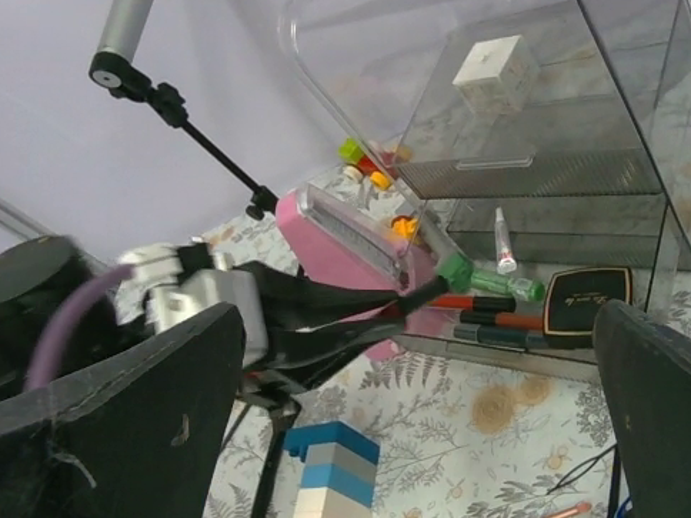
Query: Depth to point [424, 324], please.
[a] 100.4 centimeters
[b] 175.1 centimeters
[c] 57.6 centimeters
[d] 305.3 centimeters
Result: c
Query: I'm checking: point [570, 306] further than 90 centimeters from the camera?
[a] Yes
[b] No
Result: b
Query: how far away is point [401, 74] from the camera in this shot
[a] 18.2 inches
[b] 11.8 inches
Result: a
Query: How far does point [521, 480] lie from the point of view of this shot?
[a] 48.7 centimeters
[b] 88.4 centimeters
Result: a
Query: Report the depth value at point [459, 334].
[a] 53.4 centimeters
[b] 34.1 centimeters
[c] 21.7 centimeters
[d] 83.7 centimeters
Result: a
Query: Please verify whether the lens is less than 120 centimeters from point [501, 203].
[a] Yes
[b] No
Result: a
